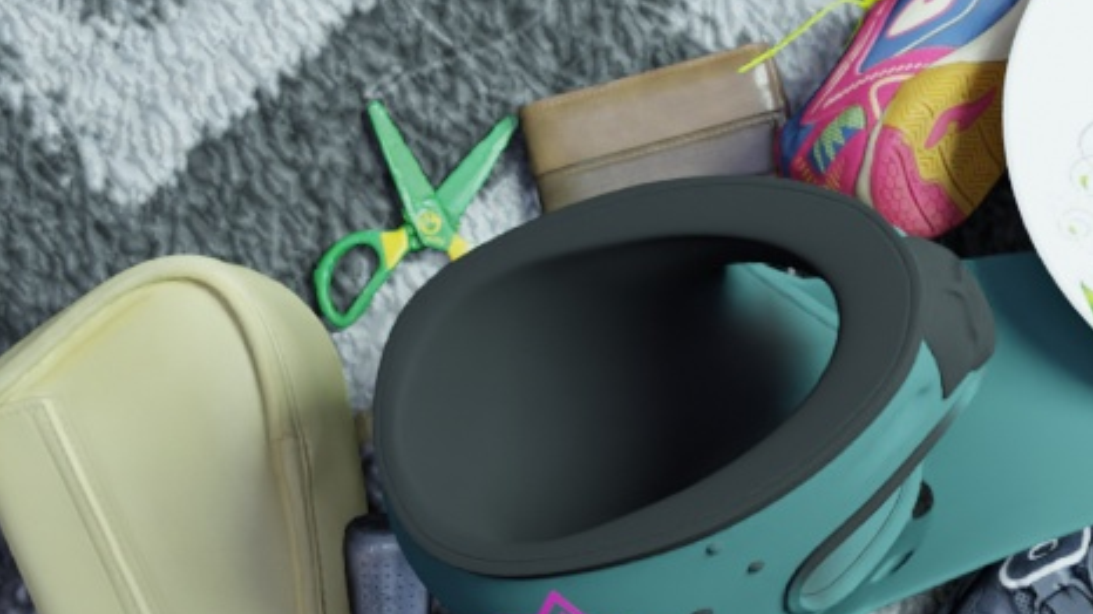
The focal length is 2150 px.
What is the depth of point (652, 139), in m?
0.946
